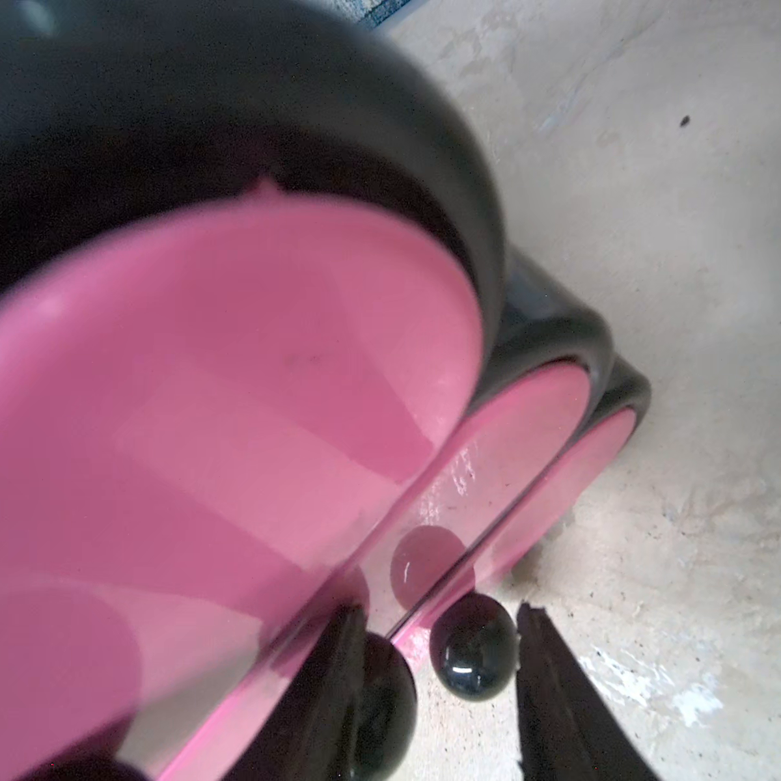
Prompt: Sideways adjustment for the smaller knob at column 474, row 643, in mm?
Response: Maybe 11 mm right.

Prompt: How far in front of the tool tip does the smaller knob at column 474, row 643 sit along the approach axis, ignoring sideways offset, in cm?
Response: Estimated 3.0 cm.

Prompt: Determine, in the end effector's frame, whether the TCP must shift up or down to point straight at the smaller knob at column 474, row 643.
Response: The gripper should go down.

